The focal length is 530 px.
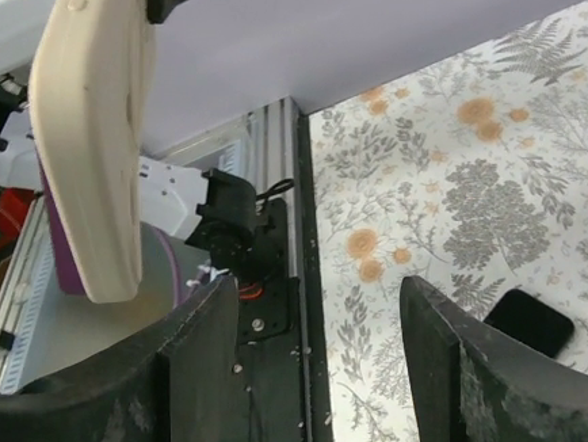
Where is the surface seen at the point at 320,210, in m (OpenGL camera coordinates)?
(0.035, 0.013, -0.687)

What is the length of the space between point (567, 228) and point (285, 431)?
13.76 inches

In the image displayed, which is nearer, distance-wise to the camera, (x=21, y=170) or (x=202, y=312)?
(x=202, y=312)

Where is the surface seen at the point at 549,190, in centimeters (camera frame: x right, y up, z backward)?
(26.8, 3.2, -54.3)

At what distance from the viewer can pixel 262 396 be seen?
57.6cm

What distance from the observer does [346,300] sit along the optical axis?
1.948 ft

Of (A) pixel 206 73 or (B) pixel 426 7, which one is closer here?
(B) pixel 426 7

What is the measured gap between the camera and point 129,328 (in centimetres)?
74.2

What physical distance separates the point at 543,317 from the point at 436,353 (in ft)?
1.388

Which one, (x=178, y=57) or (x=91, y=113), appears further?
(x=178, y=57)

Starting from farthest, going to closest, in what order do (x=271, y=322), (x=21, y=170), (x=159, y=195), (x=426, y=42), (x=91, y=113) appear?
(x=426, y=42) > (x=271, y=322) > (x=159, y=195) > (x=21, y=170) > (x=91, y=113)

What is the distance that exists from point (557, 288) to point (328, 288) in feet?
0.805

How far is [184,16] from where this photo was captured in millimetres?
745

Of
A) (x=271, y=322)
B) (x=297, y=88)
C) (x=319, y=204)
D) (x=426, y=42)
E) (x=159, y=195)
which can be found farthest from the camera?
(x=297, y=88)

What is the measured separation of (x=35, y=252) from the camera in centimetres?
96.9

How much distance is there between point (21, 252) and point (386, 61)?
0.734 metres

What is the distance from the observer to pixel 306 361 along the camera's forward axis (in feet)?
1.892

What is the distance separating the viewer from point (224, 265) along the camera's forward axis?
1.987 feet

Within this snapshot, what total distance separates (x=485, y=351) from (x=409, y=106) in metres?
0.659

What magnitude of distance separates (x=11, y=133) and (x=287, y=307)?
1.088 feet

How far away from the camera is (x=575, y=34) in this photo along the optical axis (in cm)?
64.0

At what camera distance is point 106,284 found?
5.47 inches

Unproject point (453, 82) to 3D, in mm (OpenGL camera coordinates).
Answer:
(213, 186, -697)
